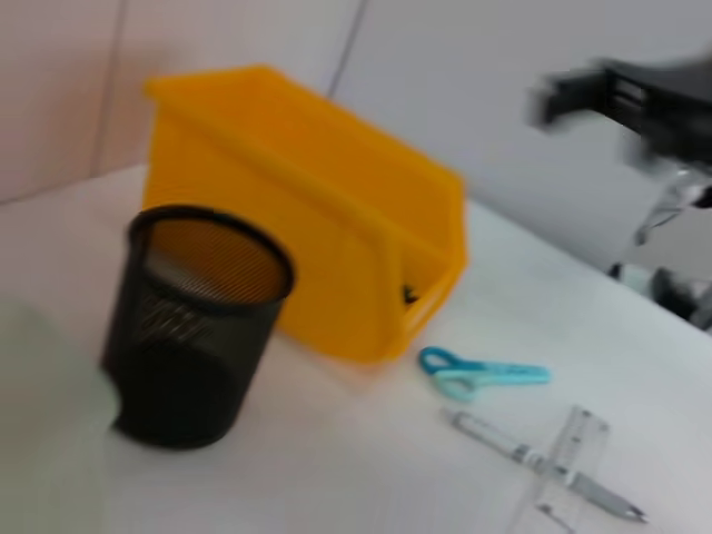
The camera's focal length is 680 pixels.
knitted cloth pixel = no knitted cloth visible
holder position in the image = (195, 323)
